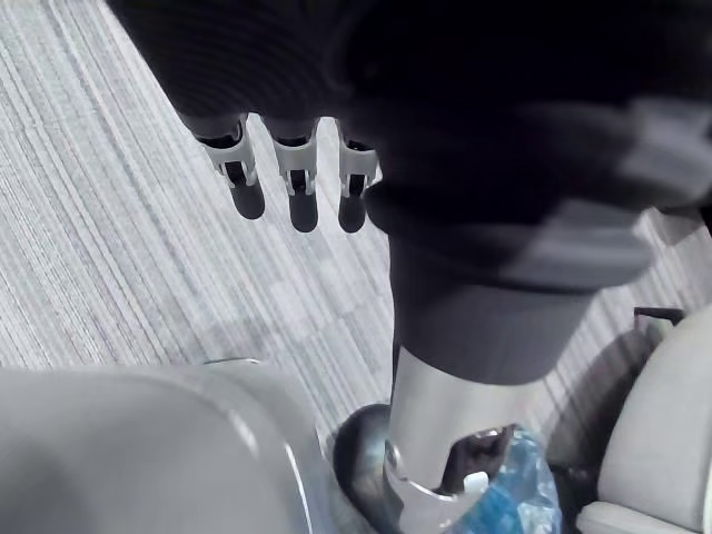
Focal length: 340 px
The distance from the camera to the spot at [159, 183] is 485 mm.
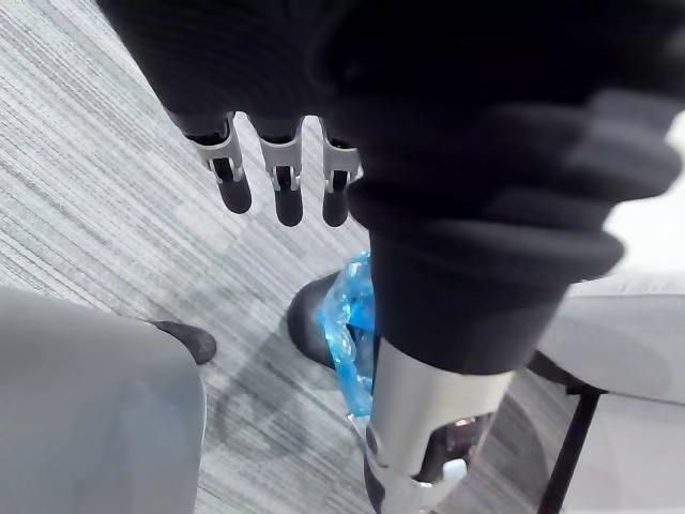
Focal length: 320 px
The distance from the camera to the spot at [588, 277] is 60 mm.
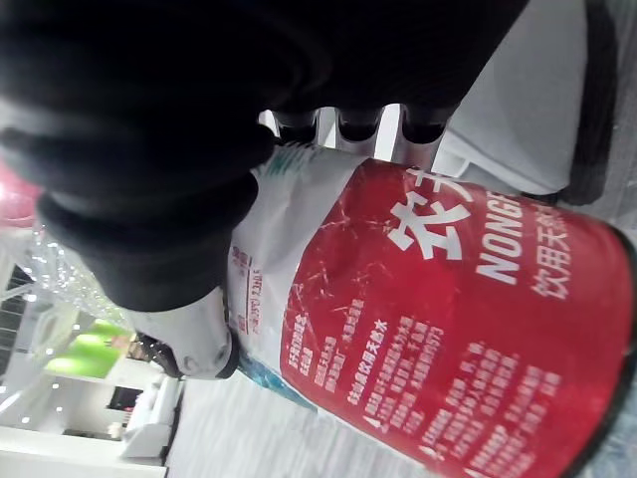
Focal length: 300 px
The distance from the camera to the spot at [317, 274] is 61 mm.
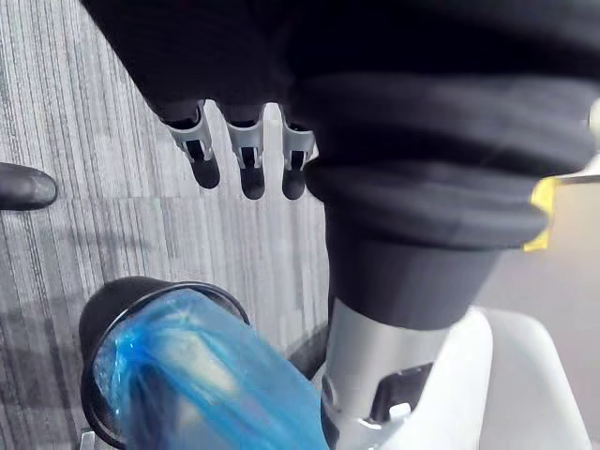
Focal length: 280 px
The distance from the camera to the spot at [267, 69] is 63 mm.
